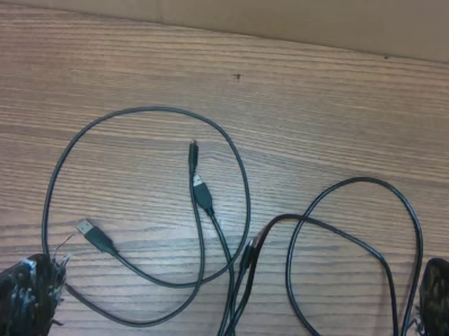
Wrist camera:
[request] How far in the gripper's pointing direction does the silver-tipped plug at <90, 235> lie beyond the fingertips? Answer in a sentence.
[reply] It's 230 mm.
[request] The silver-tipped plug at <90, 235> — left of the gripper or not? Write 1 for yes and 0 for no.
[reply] 1
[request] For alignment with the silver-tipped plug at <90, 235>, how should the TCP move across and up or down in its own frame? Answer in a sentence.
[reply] Go 161 mm left and 174 mm down.
